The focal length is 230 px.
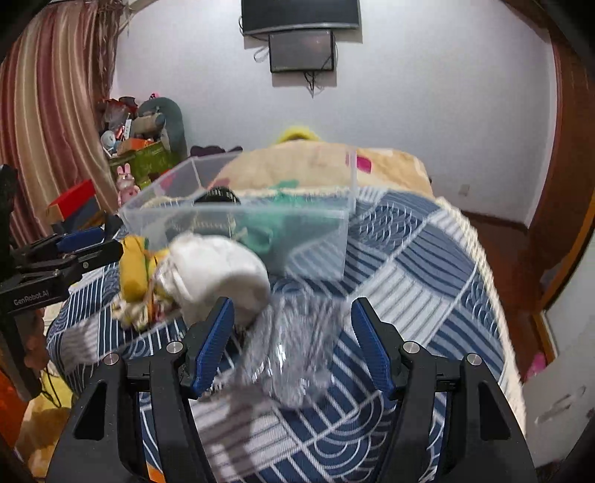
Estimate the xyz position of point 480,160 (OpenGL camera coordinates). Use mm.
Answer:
(1392, 634, -1171)

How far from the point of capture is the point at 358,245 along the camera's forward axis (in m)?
0.224

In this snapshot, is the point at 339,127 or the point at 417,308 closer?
the point at 417,308

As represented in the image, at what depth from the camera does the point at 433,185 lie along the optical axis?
1417mm

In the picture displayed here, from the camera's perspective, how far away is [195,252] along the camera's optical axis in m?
0.130

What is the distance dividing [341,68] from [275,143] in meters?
0.705

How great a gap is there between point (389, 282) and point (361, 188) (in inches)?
6.61

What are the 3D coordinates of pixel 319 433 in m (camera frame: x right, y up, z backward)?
(0.017, -0.112, -0.103)

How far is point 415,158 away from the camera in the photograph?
0.717 meters

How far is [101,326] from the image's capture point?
180mm

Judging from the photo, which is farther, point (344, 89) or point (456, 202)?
point (456, 202)

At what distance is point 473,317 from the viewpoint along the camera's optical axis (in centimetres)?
13.1

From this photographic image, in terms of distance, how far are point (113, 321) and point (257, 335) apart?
0.181m

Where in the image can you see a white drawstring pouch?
[219, 271]

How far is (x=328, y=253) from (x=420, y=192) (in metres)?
0.622

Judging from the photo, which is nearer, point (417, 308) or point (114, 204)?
point (417, 308)

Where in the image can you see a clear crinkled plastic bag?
[298,346]

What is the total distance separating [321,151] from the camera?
0.730 m

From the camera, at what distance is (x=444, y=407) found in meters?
0.093

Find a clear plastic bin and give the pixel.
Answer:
(316,242)
